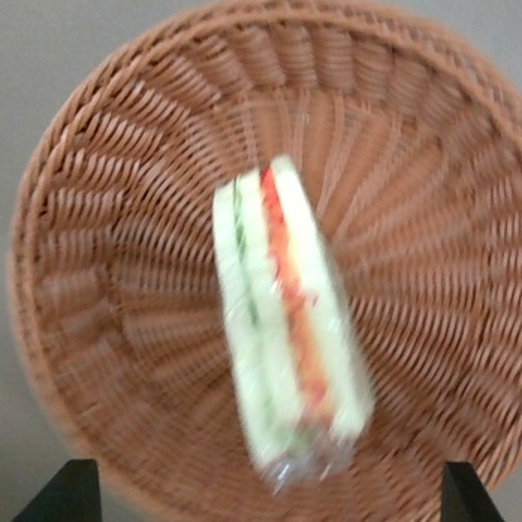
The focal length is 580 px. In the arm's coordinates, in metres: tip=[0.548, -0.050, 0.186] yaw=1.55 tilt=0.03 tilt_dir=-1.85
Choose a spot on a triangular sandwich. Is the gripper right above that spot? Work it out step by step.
Triangular sandwich: at (283, 322)
Spot straight below the gripper: (292, 388)
Error right in the image ≈ -0.004 m
Error up in the image ≈ 0.022 m
Image right, in the arm's axes = (cos(yaw), sin(yaw)) = (cos(1.55), sin(1.55)) = (0.021, 1.000)
Image up, in the arm's axes = (-sin(yaw), cos(yaw)) = (-1.000, 0.021)
Move = error right · image right + error up · image up = -0.004 · (0.021, 1.000) + 0.022 · (-1.000, 0.021) = (-0.022, -0.004) m
New position = tip + move = (0.548, -0.050) + (-0.022, -0.004) = (0.526, -0.054) m
Length of the move = √((-0.022)² + (-0.004)²) = 0.022 m
Lined up (within 0.02 m)? 0.022 ≥ 0.02, so no
